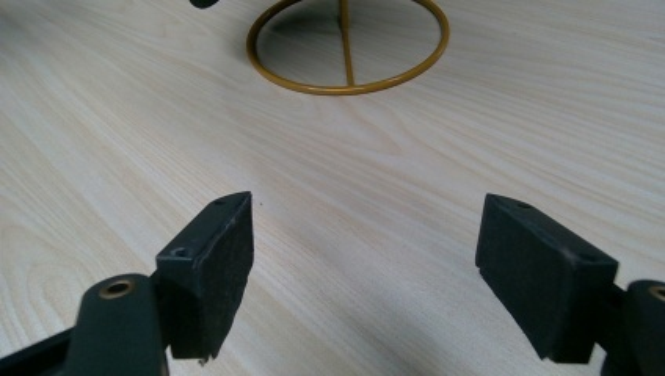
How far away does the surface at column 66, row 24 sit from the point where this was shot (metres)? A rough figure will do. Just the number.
0.33
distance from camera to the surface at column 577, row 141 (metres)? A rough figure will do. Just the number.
0.19
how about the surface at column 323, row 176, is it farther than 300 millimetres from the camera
no
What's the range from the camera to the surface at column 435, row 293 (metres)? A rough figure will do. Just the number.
0.15
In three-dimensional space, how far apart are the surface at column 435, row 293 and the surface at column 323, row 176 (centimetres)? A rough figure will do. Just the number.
8
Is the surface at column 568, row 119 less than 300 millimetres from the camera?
yes
